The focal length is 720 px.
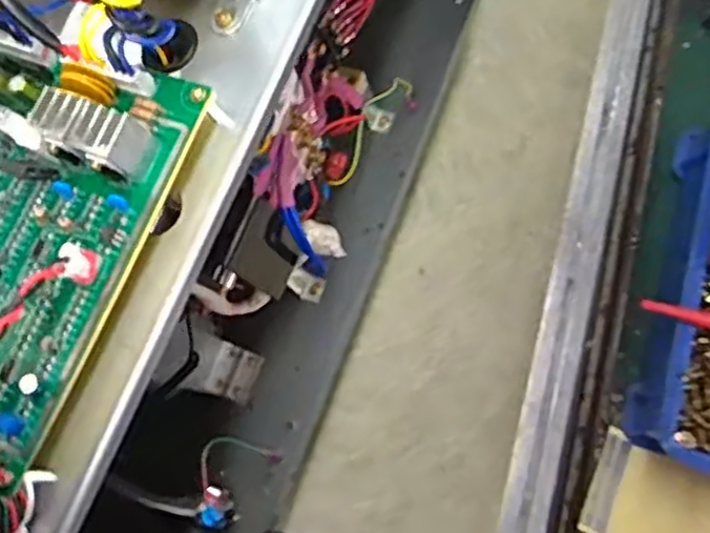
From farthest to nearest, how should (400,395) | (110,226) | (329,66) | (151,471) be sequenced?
1. (400,395)
2. (151,471)
3. (329,66)
4. (110,226)

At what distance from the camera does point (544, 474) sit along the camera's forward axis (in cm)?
66.2

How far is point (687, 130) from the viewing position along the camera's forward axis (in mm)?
677

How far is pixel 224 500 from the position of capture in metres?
0.536

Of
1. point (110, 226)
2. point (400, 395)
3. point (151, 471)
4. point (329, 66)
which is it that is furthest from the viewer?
point (400, 395)

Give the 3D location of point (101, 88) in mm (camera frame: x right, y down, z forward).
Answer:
(-108, -75, 289)

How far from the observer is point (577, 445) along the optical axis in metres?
0.665

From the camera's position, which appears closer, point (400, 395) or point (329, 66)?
point (329, 66)

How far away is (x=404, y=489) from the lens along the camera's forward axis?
25.48 inches

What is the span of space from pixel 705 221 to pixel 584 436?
21.0 centimetres

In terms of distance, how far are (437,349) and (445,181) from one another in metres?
0.154

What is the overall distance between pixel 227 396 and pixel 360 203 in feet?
0.618

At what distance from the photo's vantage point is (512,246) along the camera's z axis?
2.257 ft

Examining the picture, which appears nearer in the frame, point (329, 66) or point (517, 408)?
point (329, 66)

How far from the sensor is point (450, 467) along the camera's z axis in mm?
652

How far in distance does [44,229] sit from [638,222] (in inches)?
21.31

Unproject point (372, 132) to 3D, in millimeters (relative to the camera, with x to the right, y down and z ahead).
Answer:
(14, -118, 616)

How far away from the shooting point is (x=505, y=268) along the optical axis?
685 mm

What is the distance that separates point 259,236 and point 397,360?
0.743 feet

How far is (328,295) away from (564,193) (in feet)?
0.854

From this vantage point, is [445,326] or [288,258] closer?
[288,258]

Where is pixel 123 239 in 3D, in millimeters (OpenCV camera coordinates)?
(-95, -12, 288)

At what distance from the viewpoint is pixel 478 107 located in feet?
2.261
